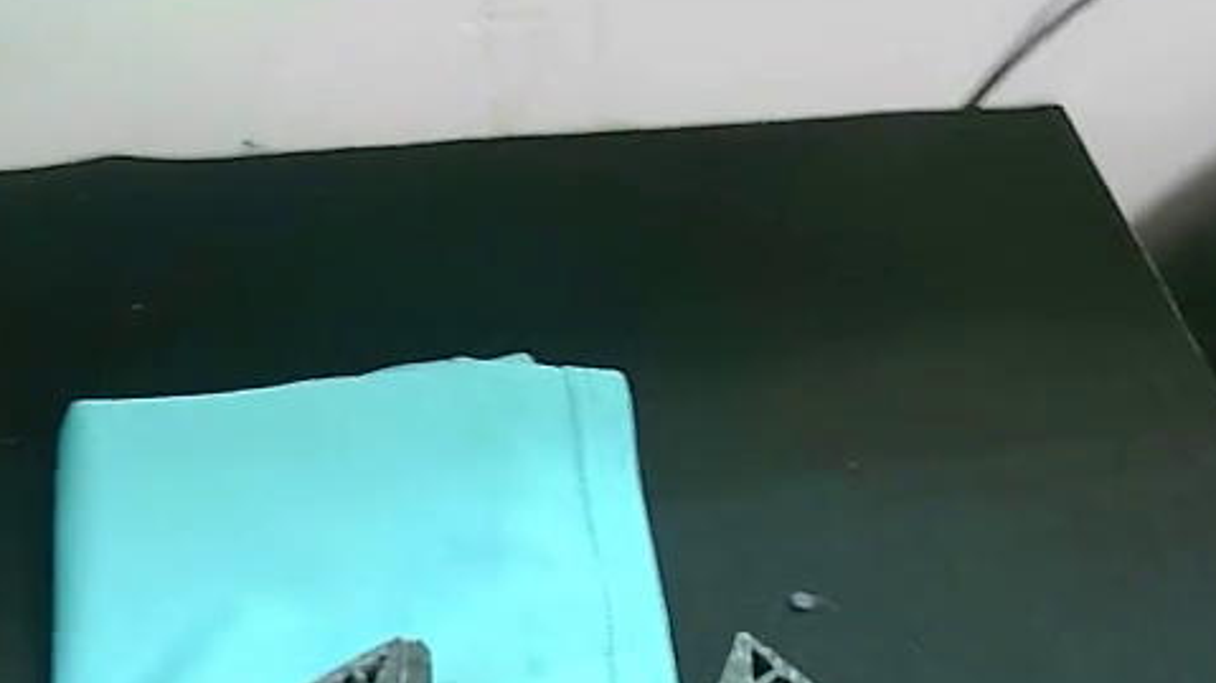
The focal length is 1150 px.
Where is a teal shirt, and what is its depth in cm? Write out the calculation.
Position in the image: (336, 562)
Opposite edges: (53, 658), (661, 588)
Size in pixels = sqrt((661 - 53)^2 + (658 - 588)^2) = 612 px
Real size ≈ 17.7 cm
Distance from the camera = focal length * real size / size in pixels = 1150 * 17.7 / 612 = 33.3 cm
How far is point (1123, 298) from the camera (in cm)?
44.9
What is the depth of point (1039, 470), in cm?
40.8
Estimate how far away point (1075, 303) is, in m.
0.445
